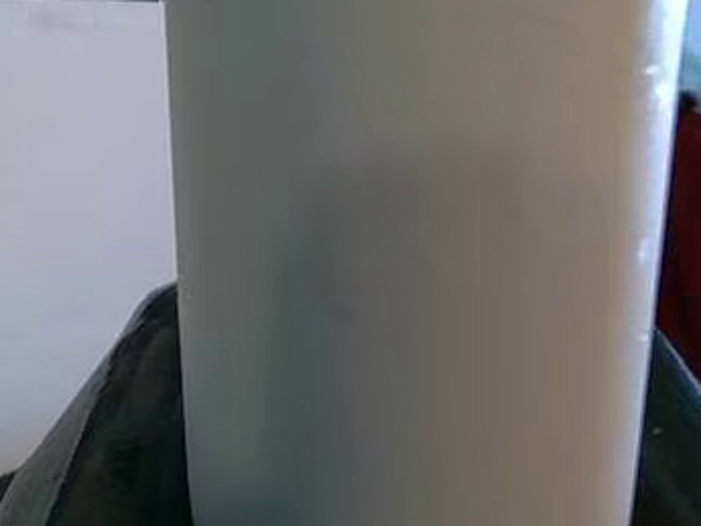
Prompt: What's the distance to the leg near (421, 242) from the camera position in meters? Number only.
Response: 0.055

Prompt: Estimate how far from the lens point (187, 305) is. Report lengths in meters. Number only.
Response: 0.061

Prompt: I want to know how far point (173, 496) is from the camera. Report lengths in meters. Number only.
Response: 0.061

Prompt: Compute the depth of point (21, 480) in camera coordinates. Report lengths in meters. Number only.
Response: 0.066

